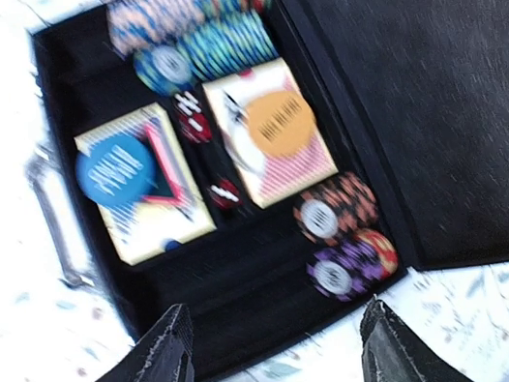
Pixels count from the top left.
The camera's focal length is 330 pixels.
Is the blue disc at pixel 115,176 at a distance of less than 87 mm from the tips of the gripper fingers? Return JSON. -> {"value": false}
